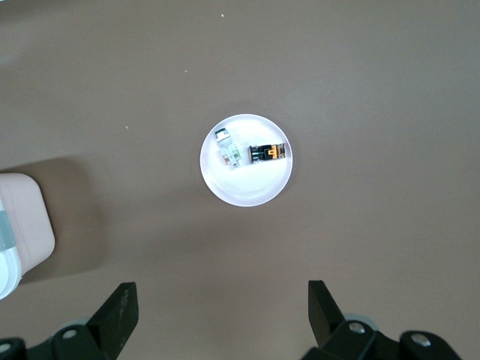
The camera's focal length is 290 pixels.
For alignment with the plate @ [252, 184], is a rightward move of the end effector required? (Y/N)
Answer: Y
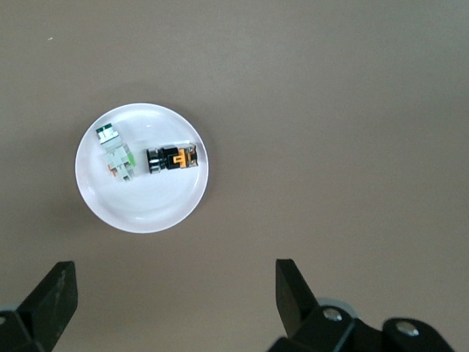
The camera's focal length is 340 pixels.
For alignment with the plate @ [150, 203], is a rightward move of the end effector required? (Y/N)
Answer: N
